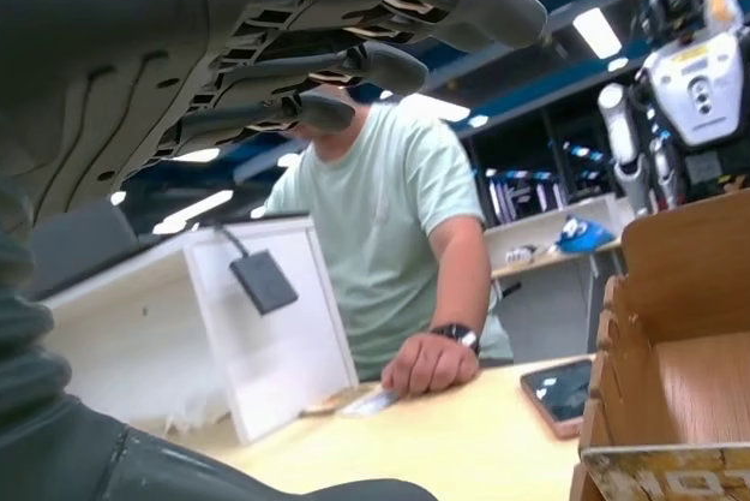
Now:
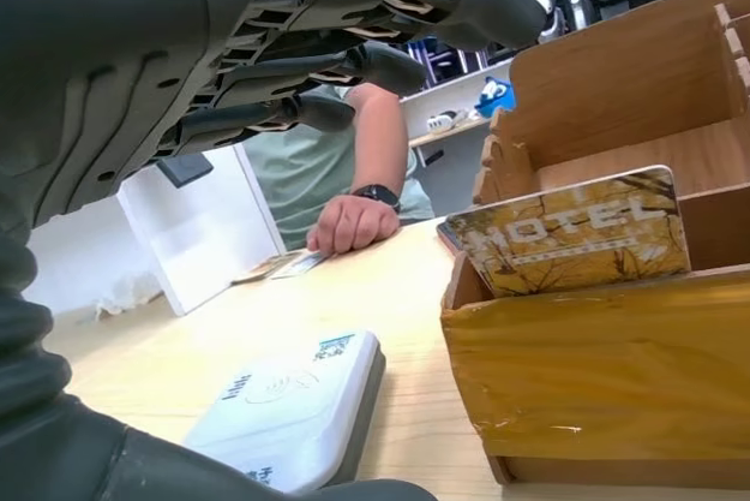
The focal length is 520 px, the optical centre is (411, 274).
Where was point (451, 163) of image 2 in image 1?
[527, 296]
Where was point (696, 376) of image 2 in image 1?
out of view
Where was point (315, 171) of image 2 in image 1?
[395, 301]
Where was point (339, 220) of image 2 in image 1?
[416, 360]
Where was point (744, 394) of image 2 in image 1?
out of view
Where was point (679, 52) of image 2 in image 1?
out of view
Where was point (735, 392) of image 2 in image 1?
out of view
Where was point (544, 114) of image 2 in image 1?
[662, 286]
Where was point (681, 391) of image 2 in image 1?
out of view
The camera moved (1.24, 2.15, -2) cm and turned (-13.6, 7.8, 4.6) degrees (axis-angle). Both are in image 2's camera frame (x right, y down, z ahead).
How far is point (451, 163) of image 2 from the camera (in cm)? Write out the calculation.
Same point in image 1: (527, 296)
Lens distortion: small
With the camera's turn undone = (527, 296) rotated by (13.6, -7.8, -4.6) degrees = (452, 165)
Disparity in y = 165 - 163 = 2 px, too small to triangulate
Estimated depth ≈ 313.0 cm
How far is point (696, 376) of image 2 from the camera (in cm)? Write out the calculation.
Same point in image 1: out of view, so can't triangulate
Estimated depth ≈ 13.6 cm
